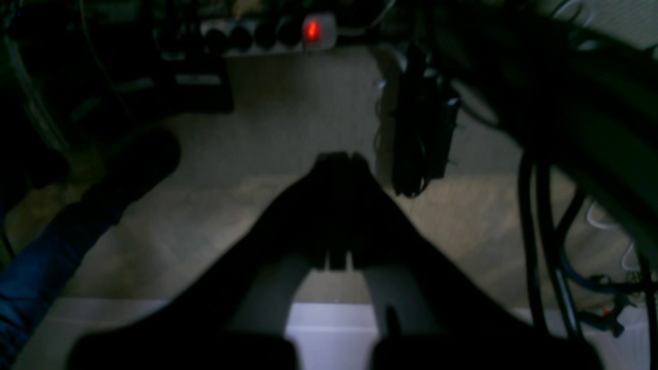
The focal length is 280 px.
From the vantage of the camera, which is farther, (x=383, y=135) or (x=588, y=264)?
(x=588, y=264)

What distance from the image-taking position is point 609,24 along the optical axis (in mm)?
502

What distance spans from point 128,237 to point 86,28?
65.2cm

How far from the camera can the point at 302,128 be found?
0.656 meters

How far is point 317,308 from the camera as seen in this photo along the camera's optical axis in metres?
1.040

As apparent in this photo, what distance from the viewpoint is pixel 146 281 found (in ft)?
3.478

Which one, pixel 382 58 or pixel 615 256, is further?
pixel 615 256

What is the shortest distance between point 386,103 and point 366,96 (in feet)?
0.154

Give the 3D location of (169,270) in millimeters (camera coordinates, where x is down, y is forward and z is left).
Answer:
(300, 1008, 599)

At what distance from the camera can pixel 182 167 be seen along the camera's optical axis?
0.743 m

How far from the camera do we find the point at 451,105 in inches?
21.66

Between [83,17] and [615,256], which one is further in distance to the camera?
[615,256]

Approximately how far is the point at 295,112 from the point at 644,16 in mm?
683

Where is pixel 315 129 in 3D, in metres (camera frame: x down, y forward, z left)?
(-0.136, 0.656, 0.044)

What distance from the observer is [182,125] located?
67.2 centimetres

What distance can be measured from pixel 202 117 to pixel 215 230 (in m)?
0.373

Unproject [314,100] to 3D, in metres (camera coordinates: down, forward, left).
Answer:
(-0.193, 0.616, 0.043)

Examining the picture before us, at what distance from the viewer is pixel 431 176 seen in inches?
25.74

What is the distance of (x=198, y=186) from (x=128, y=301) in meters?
0.680

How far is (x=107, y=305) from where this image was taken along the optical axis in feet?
3.424

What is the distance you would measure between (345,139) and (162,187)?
1.759 feet
